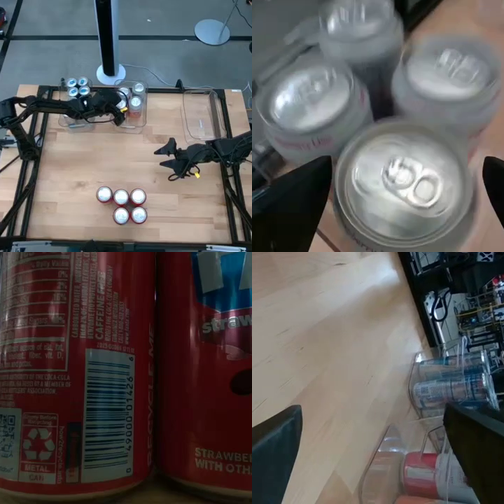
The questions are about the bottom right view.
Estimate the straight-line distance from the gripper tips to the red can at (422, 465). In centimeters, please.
28.3cm

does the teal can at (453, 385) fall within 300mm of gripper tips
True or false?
false

